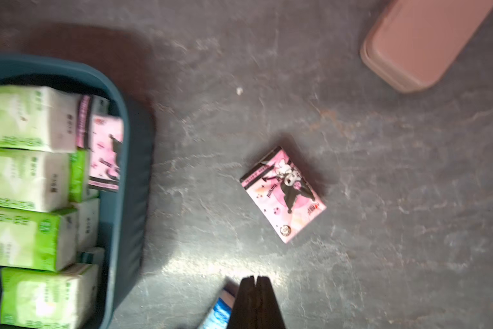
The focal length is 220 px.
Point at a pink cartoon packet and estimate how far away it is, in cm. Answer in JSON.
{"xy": [276, 185], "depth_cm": 21.1}
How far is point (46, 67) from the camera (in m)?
0.191
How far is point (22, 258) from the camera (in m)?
0.202
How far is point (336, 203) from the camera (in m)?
0.236
